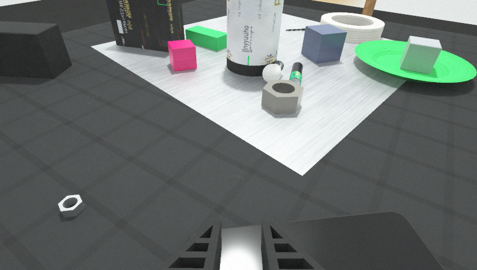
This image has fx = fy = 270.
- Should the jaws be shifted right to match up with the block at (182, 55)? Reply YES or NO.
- NO
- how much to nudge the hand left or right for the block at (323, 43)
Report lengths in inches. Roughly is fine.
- Right 4 in
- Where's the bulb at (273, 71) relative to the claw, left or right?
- Right
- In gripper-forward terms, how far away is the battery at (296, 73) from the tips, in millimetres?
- Roughly 228 mm
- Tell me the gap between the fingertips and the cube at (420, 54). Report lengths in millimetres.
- Roughly 365 mm
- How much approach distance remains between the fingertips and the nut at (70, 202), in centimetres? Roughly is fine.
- Roughly 5 cm
